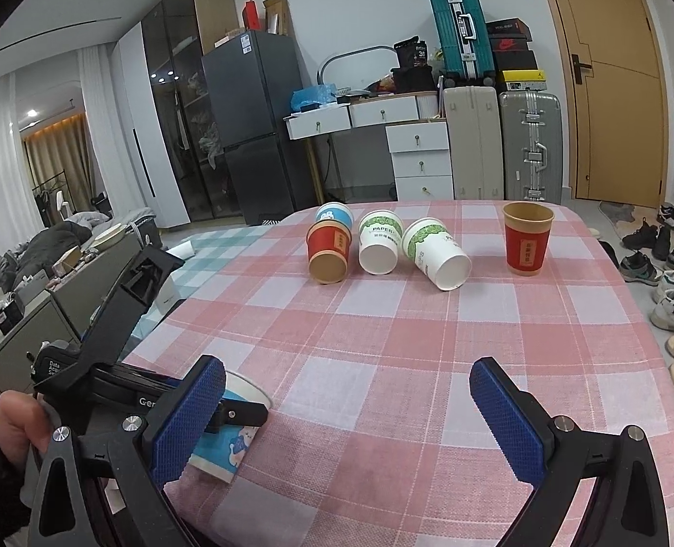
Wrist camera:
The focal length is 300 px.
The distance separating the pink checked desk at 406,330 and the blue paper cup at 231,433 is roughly 208 millimeters.
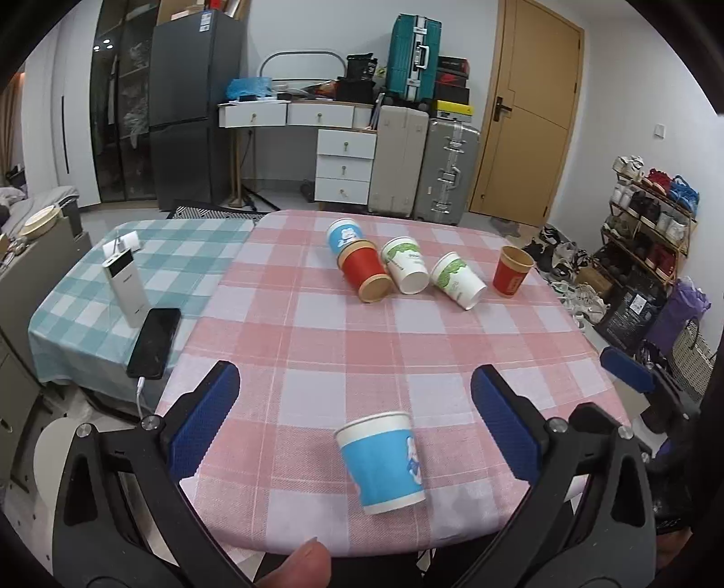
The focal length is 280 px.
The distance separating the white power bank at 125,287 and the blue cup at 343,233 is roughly 438 millimeters.
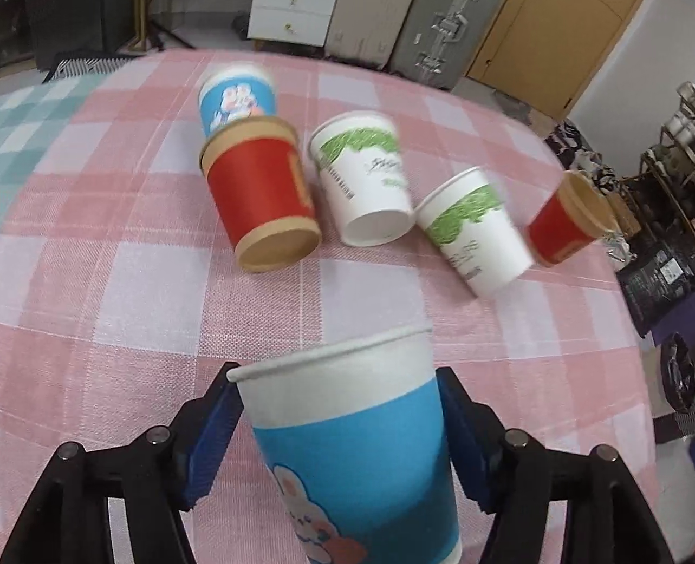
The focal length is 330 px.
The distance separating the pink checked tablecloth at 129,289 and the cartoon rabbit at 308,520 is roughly 182 millimeters.
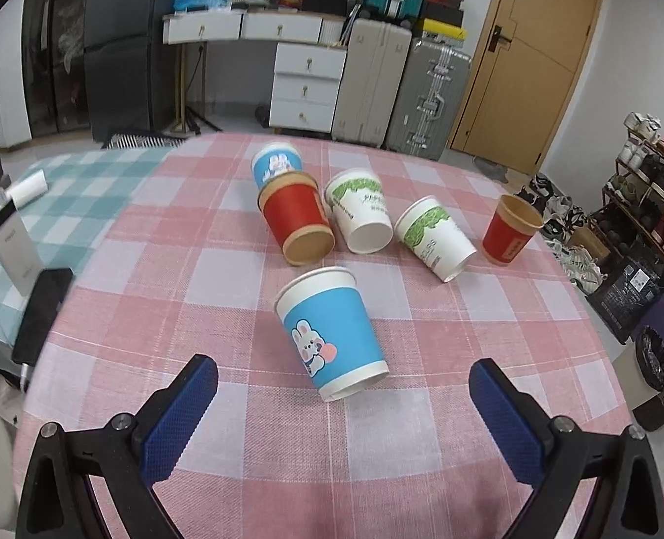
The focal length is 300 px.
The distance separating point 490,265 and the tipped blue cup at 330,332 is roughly 293 millimeters.
